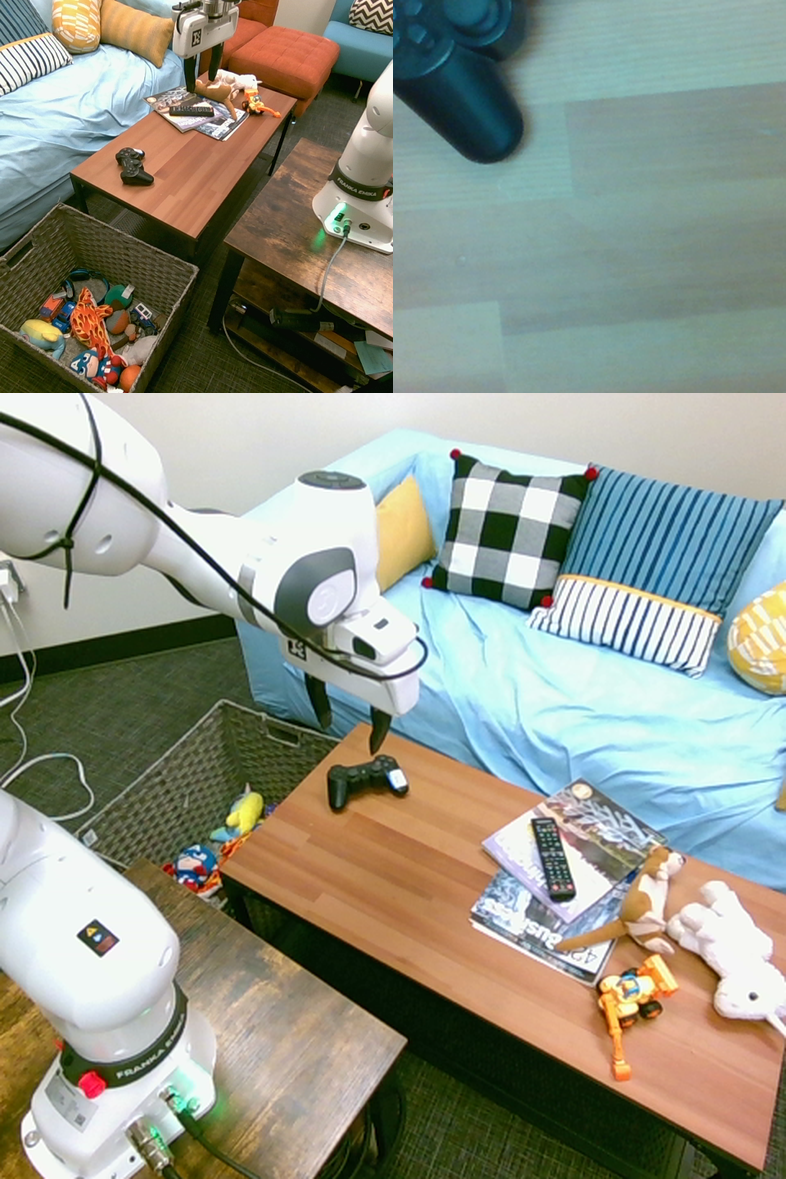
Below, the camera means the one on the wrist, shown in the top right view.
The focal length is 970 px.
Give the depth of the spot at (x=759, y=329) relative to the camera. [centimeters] 43.1 centimeters
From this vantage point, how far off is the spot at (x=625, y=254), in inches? 17.2 inches
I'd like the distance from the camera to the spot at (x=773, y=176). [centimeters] 43.0 centimeters
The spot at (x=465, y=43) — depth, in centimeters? 40.4 centimeters
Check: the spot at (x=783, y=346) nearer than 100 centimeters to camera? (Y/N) Y
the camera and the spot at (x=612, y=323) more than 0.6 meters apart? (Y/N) N
